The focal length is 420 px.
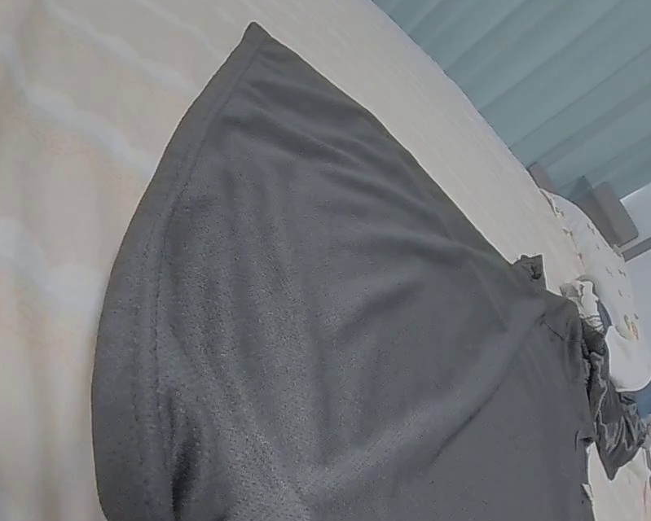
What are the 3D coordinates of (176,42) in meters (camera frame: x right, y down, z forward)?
(-0.084, -0.143, 0.252)

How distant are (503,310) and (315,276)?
0.841 feet

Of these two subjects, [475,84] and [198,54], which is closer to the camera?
[198,54]

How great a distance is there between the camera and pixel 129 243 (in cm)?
14.1

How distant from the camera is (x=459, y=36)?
1548 mm

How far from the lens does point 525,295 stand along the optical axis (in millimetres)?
465

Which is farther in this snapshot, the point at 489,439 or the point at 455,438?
the point at 489,439

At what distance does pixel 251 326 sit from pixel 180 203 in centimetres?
5.8

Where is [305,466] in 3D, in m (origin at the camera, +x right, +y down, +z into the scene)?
(-0.004, 0.073, 0.144)

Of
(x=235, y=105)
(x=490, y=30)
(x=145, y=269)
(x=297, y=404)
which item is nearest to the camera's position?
(x=145, y=269)

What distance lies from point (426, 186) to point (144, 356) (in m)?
0.334

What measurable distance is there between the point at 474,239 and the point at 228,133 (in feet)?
0.936

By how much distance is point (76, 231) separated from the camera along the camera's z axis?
13.0cm

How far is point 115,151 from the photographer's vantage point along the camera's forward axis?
164mm

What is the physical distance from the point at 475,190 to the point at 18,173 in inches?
23.72

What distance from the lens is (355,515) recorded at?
155mm

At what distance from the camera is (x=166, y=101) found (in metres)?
0.208

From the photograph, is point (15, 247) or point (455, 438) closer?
point (15, 247)

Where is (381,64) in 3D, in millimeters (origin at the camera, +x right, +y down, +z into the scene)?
(96, -289, 649)

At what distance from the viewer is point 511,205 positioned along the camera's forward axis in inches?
32.76

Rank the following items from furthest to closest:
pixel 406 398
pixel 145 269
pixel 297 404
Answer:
pixel 406 398 > pixel 297 404 > pixel 145 269

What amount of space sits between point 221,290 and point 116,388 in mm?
62

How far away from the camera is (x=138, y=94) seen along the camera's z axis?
0.643ft
